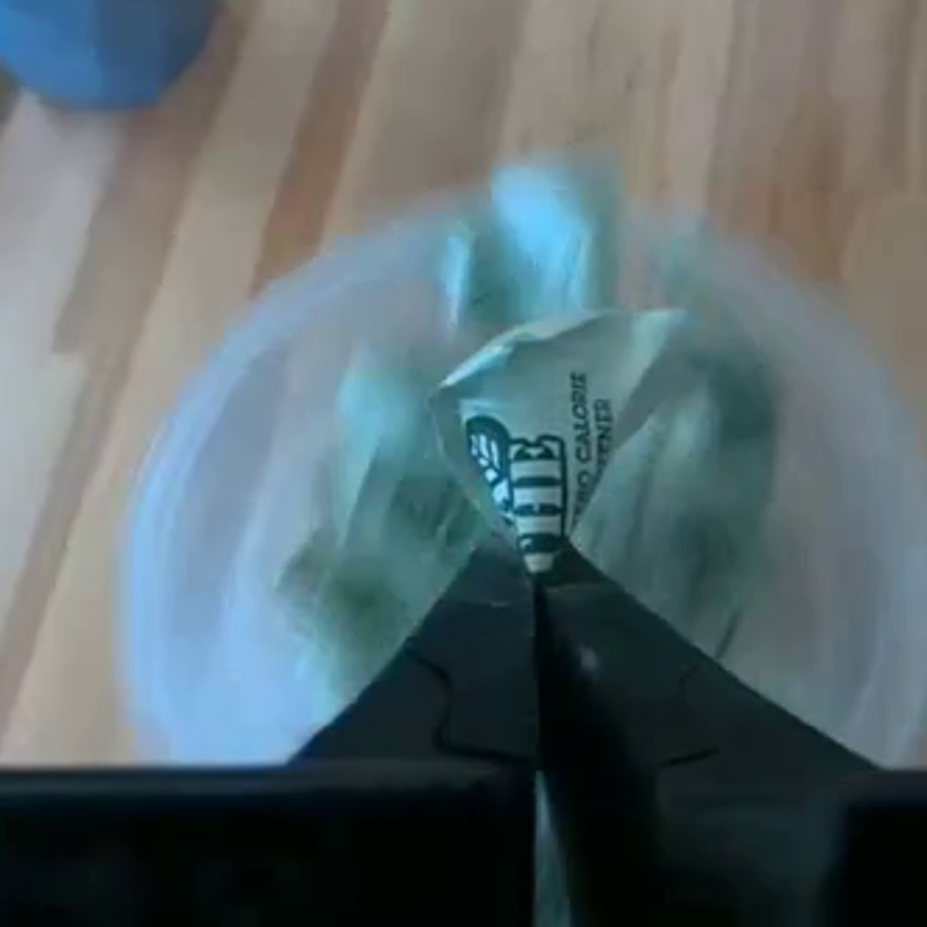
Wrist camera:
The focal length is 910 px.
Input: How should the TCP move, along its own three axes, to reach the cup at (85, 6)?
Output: Shift 11.2 centimeters left, 8.2 centimeters up and 17.6 centimeters forward.
